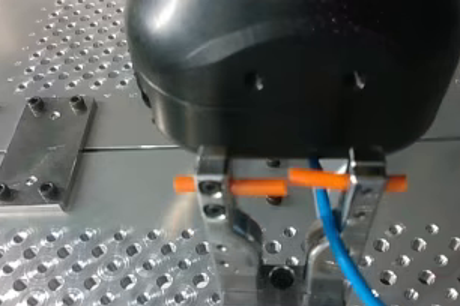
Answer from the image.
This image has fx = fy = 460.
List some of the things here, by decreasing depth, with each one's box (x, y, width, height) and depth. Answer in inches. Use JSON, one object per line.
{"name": "black bolt", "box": [27, 96, 18, 20], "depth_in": 12.9}
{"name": "black bolt", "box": [69, 96, 17, 15], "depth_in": 12.9}
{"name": "black bolt", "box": [39, 182, 20, 18], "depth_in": 11.0}
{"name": "black bolt", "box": [269, 267, 26, 23], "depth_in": 4.6}
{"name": "black bolt", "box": [203, 204, 22, 15], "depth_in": 3.4}
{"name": "black bolt", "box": [198, 180, 23, 15], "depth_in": 3.2}

